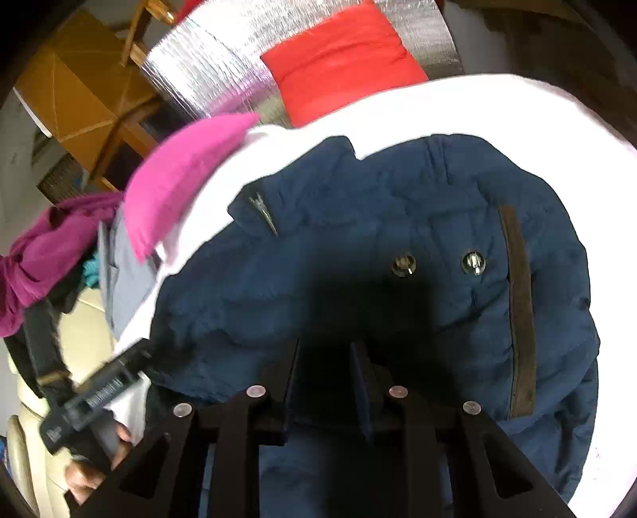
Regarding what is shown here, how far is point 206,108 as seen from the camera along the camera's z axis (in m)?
0.679

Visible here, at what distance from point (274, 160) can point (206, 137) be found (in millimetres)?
168

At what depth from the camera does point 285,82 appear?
1.737 feet

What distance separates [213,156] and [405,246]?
1.538ft

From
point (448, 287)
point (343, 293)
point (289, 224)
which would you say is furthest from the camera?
point (289, 224)

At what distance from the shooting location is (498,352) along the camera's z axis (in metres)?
0.090

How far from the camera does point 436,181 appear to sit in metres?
0.171

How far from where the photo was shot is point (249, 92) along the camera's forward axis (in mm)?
655

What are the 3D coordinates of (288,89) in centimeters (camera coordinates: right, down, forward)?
(-9.4, -52.8, 53.1)

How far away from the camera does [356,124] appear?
378 mm

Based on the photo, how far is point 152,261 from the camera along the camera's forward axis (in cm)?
55.3

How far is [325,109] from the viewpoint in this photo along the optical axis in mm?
488

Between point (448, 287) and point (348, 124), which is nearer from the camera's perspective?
point (448, 287)

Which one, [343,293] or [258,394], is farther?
[343,293]

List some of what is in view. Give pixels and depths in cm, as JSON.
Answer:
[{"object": "brown strip", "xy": [517, 311], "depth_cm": 9.0}, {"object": "jacket", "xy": [358, 238], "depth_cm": 15.6}]

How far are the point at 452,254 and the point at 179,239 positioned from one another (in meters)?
0.594

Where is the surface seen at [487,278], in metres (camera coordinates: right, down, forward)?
(0.085, 0.001, 0.104)

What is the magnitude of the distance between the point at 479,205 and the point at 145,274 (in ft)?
2.281
